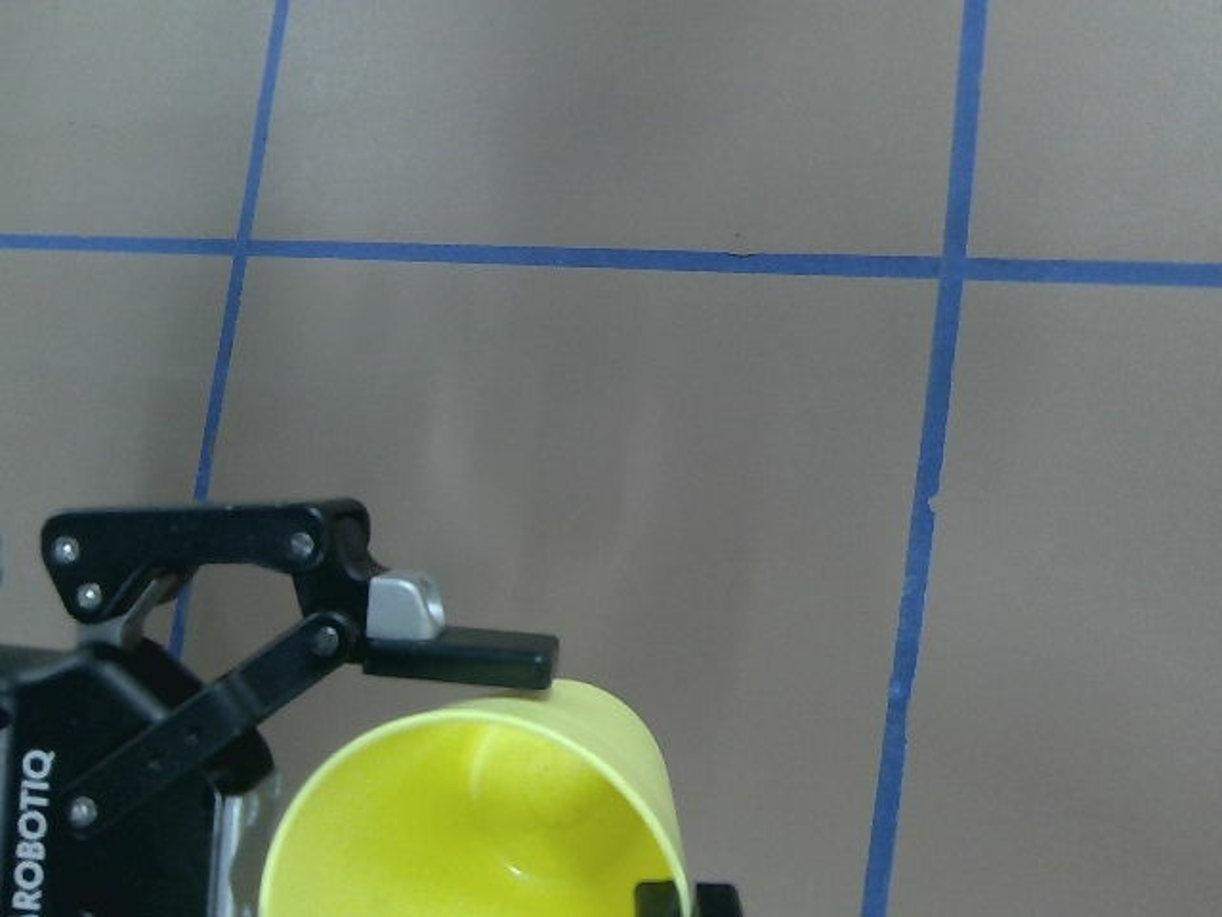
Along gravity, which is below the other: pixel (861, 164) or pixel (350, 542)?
Pixel (861, 164).
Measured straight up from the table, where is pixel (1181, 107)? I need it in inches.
Roughly 0.0 inches.
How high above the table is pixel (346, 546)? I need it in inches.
Roughly 9.0 inches.
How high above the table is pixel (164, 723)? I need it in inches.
Roughly 9.8 inches.
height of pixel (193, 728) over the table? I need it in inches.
Roughly 9.7 inches.
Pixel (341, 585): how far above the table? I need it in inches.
Roughly 9.1 inches.
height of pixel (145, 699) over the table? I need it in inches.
Roughly 9.7 inches.
